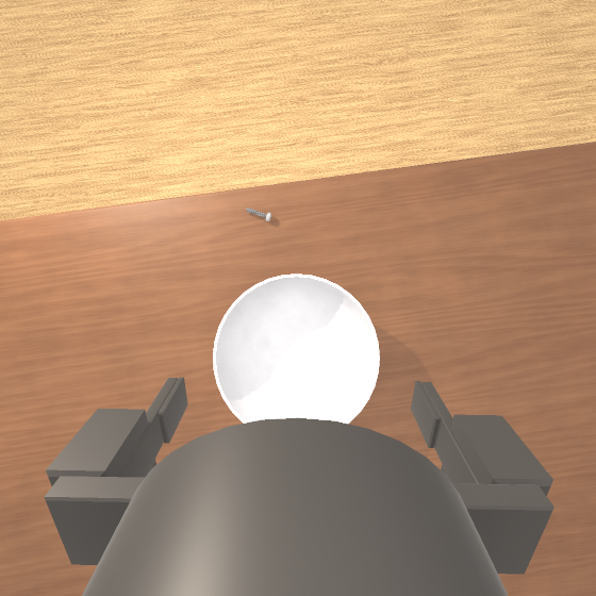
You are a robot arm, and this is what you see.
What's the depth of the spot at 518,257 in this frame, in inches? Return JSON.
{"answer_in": 14.7}
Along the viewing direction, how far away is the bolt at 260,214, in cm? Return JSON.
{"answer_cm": 36.7}
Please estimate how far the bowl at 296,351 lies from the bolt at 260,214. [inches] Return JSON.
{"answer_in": 6.3}
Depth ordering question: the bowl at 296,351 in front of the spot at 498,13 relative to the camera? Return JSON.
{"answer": true}
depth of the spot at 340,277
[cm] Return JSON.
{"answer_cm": 37.0}
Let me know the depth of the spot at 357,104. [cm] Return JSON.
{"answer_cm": 133.3}
